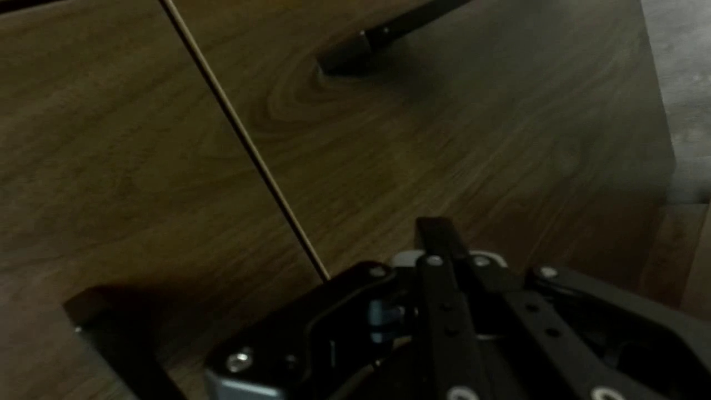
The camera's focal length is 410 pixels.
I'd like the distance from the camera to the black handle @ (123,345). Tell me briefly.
About 11.8 centimetres.
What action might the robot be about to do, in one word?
Opening
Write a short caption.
A black gripper hovers near wooden panels with dark handles.
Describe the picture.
A dim, tilted view shows a black mechanical gripper in front of dark brown wood-grain panels with two black handles and a narrow seam between them.
